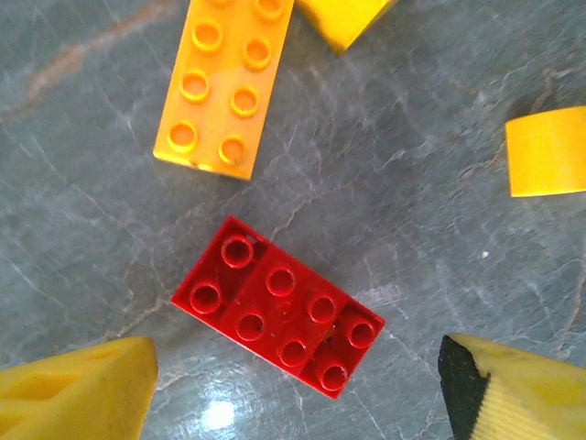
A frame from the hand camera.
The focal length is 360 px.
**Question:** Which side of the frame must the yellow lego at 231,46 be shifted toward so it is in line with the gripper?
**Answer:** right

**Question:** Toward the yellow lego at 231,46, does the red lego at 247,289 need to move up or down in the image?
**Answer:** up

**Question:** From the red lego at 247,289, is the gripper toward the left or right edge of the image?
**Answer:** right

